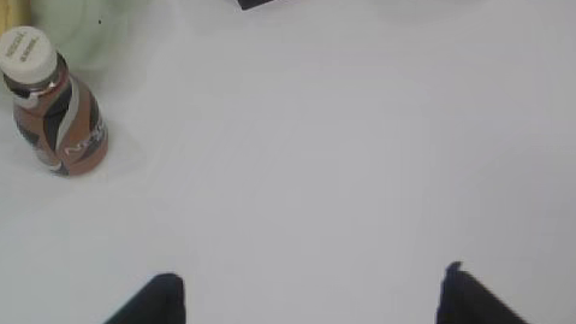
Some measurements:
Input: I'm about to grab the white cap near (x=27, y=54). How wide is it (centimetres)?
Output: ~3.1 cm.
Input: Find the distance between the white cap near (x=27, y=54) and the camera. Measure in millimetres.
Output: ~346 mm.
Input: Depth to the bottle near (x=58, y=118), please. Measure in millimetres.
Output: ~399 mm.
